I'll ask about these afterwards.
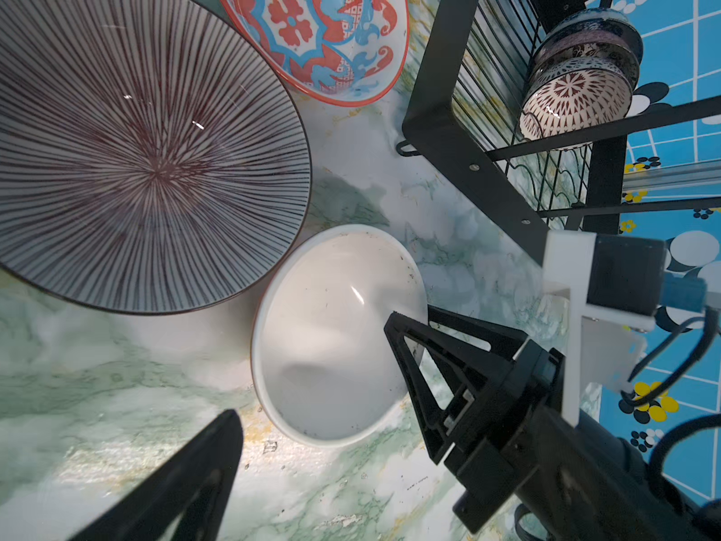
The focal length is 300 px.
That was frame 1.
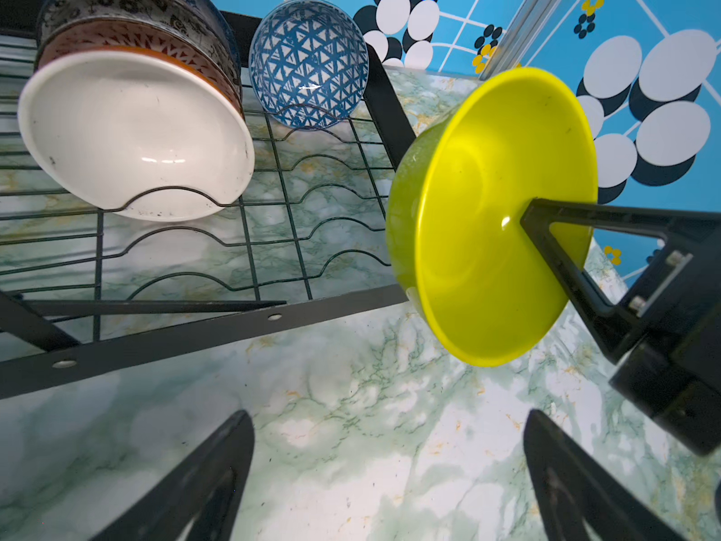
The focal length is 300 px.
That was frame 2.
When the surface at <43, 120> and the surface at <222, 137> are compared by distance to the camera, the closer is the surface at <43, 120>.
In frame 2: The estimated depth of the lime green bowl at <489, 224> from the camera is 17 centimetres.
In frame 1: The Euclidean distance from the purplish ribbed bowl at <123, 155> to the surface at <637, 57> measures 47 centimetres.
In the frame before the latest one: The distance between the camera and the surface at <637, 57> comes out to 30 centimetres.
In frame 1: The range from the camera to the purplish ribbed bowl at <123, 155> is 15 centimetres.
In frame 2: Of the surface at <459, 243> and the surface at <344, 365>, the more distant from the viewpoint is the surface at <344, 365>.
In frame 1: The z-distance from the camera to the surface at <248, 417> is 20 centimetres.
